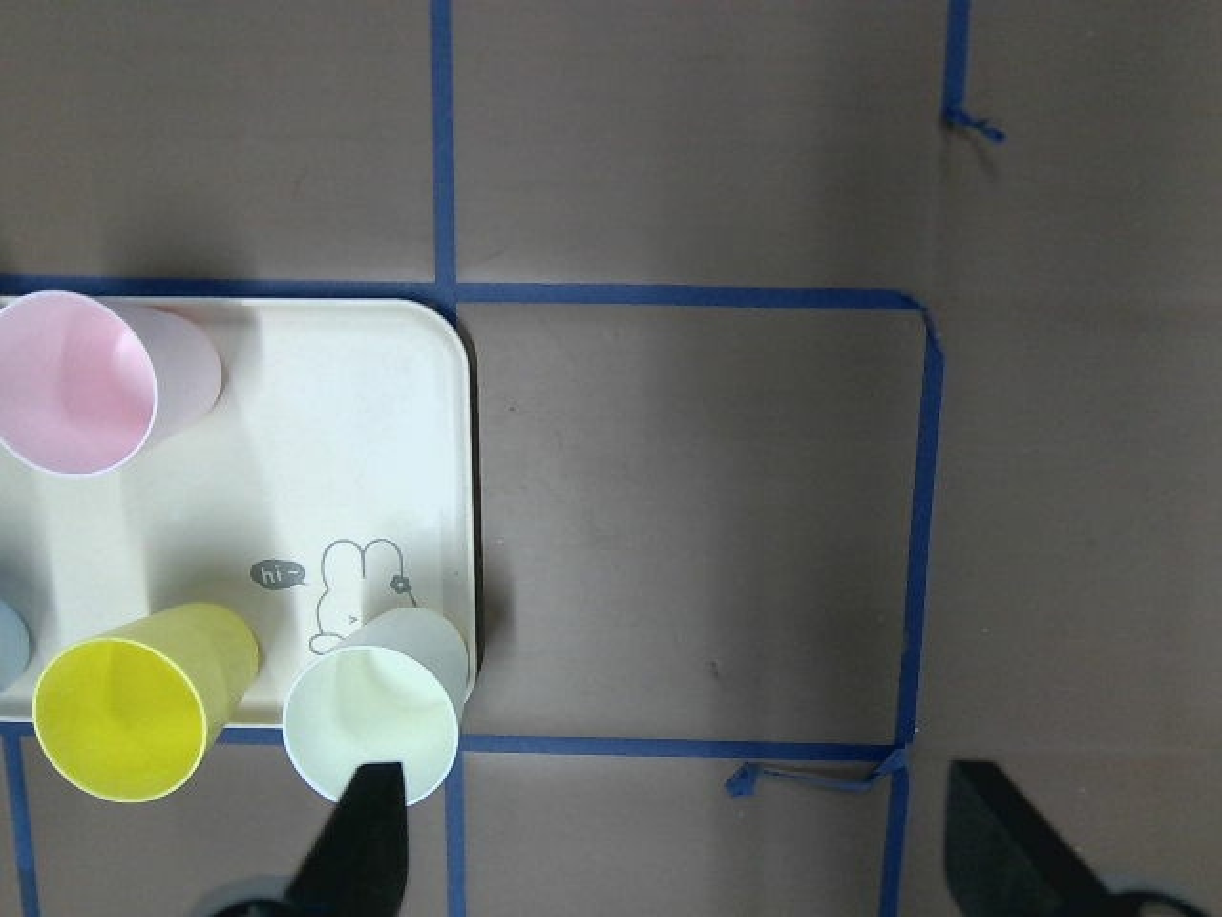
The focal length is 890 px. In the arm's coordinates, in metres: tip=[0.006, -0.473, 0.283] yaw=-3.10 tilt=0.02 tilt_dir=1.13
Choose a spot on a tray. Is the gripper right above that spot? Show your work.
Tray: at (312, 507)
Going straight down, the gripper lands at: (649, 500)
Gap right in the picture ~ -0.172 m
Gap up in the picture ~ -0.001 m
Picture right, in the arm's axes = (cos(yaw), sin(yaw)) = (cos(-3.10), sin(-3.10)) = (-0.999, -0.042)
Picture up, in the arm's axes = (-sin(yaw), cos(yaw)) = (0.042, -0.999)
Move = gap right * picture right + gap up * picture up = -0.172 * (-0.999, -0.042) + (-0.001) * (0.042, -0.999) = (0.172, 0.008) m
New position = tip + move = (0.006, -0.473) + (0.172, 0.008) = (0.178, -0.465) m
Distance to move = sqrt(0.172**2 + 0.008**2) = 0.172 m
Lined up (within 0.02 m)? 0.172 >= 0.02, so no
